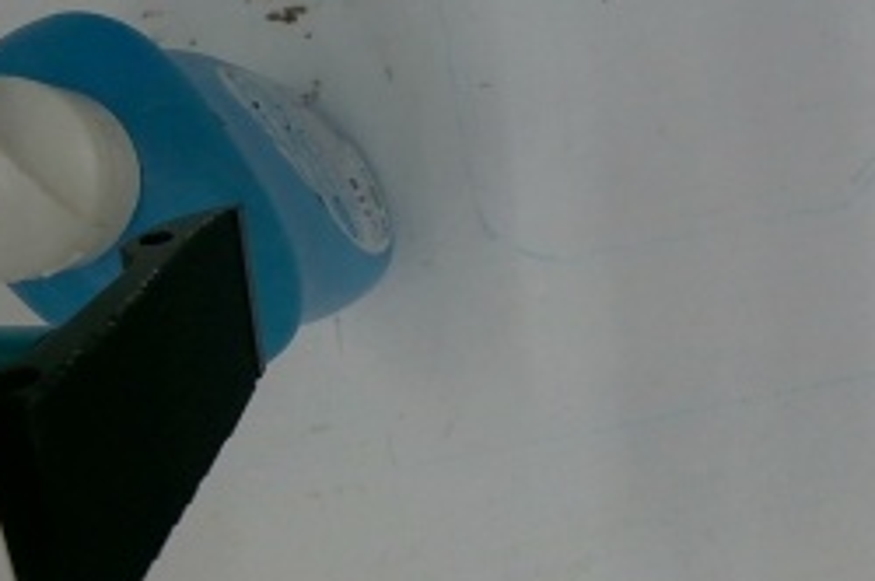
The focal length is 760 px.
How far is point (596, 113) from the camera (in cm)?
31.4
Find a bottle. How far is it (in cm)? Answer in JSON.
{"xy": [99, 134], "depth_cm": 13.1}
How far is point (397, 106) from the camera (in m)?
0.311
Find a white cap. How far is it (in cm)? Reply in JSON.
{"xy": [1, 152], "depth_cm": 11.6}
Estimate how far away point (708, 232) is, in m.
0.314
